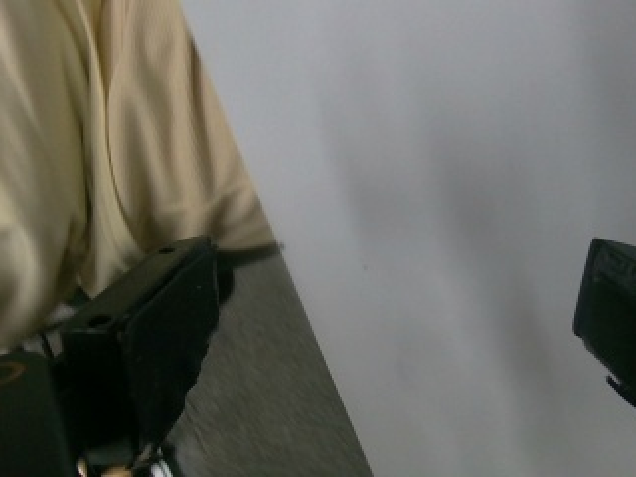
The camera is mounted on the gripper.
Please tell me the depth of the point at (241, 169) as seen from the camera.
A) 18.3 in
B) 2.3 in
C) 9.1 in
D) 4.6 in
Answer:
C
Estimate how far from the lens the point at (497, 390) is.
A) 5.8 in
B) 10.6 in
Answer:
A
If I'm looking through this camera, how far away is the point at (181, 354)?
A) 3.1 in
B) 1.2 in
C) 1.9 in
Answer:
A
